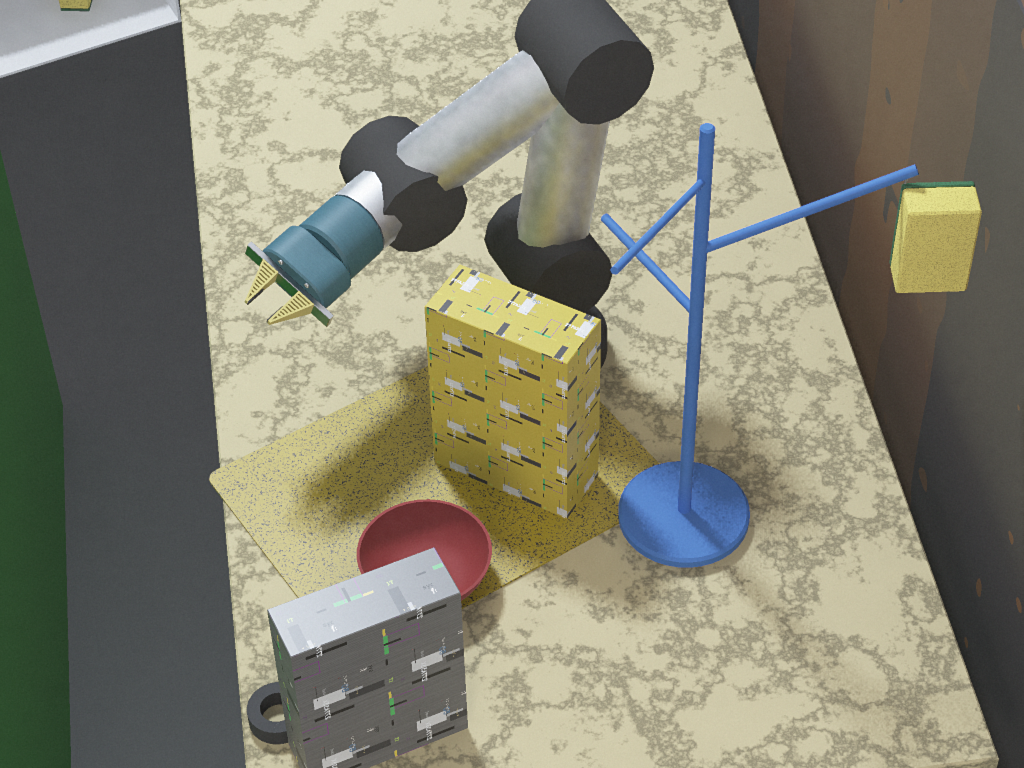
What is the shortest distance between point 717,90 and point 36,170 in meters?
1.664

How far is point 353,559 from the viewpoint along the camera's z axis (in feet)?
7.185

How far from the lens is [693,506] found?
2210 millimetres

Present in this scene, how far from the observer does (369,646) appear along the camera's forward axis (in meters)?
1.902

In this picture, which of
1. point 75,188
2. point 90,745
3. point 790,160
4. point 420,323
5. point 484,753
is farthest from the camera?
point 75,188

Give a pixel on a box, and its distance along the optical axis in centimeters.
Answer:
[514, 389], 212.2 centimeters

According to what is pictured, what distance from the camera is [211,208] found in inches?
100.10

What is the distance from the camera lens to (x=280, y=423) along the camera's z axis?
7.603ft

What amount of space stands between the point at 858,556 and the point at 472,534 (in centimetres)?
37.8

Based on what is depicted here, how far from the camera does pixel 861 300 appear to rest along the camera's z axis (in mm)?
2534

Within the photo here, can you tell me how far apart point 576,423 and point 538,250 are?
0.631 feet

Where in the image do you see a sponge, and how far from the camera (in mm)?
[935,236], 1893 mm

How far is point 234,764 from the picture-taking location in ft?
10.130

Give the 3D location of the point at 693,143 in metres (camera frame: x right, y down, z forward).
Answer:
(0.211, -0.280, 2.604)

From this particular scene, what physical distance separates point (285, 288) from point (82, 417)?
145.5 cm

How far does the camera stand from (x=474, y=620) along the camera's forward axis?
214.1cm

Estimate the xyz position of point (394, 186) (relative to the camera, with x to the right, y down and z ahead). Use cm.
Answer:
(-11.4, -19.2, 217.6)

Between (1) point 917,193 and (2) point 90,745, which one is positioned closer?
(1) point 917,193

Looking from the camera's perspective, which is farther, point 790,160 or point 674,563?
point 790,160
